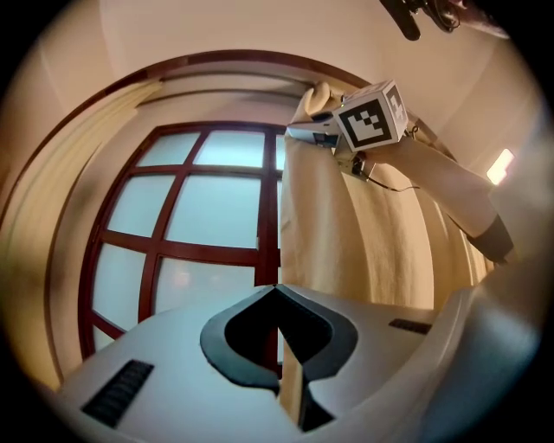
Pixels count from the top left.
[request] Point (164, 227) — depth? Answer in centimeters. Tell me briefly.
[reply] The range from the camera to point (164, 227) is 27.6 centimeters.
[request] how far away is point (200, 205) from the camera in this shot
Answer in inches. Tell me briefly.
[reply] The distance from the camera to point (200, 205) is 12.6 inches.
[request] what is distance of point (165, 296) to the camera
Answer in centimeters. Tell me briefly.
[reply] The z-distance from the camera to point (165, 296) is 21.7 centimeters.
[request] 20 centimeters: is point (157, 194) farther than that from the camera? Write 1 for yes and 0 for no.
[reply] 1
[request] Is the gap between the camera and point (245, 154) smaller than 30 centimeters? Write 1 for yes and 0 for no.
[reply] 0
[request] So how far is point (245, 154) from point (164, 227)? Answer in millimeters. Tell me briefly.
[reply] Straight-line distance, point (245, 154) to point (164, 227): 343 millimeters.
